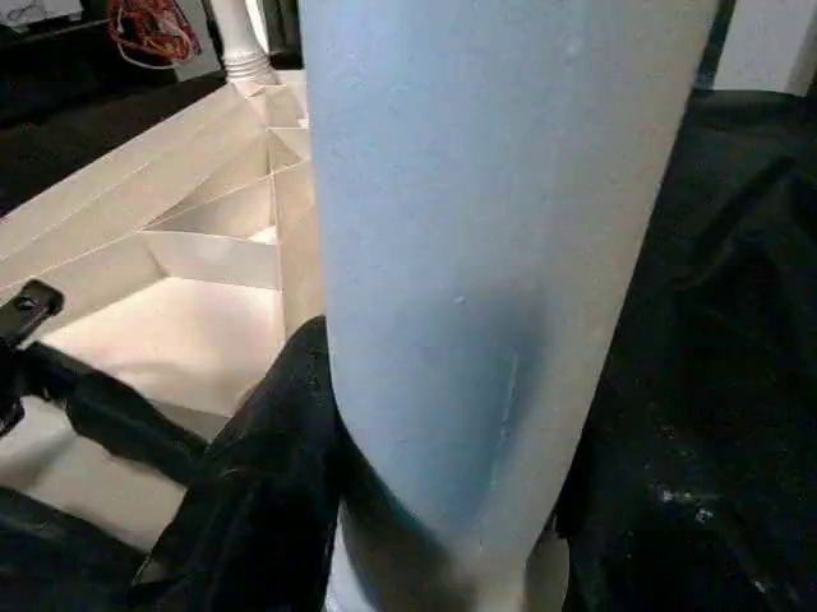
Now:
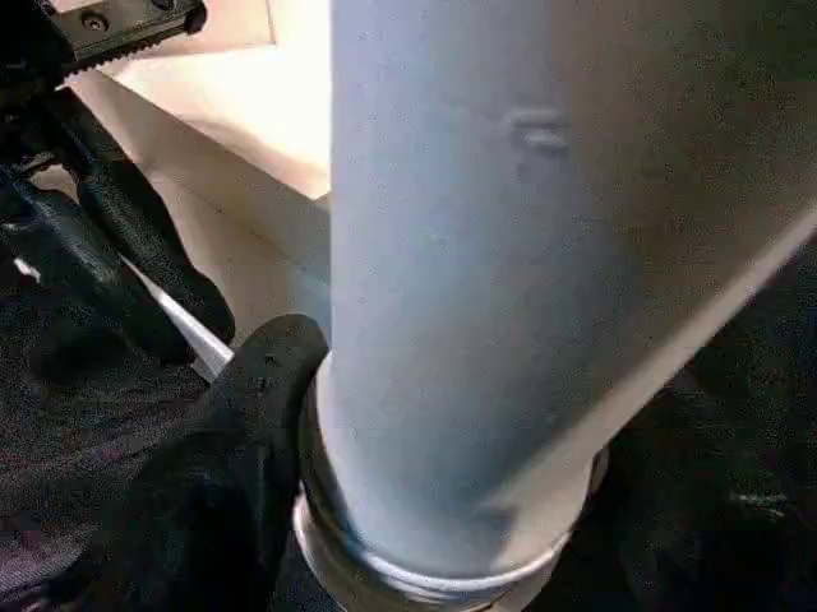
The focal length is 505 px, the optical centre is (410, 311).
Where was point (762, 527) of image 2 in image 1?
on the gripper
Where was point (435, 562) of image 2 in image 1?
out of view
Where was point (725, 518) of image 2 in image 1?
on the gripper
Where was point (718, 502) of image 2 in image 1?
on the gripper
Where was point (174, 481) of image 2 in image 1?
on the gripper
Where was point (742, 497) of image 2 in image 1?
on the gripper
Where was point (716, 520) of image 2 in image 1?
on the gripper
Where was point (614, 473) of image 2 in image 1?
on the gripper
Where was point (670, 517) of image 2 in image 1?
on the gripper
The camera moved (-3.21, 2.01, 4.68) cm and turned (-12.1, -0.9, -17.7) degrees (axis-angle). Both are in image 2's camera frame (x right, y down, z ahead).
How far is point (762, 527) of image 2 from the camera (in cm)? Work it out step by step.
Match in image 1: it moves with the camera, so can't triangulate
Depth by eye ≈ 5.9 cm
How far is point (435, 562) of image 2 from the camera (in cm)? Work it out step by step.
Match in image 1: out of view, so can't triangulate
Depth by eye ≈ 7.9 cm
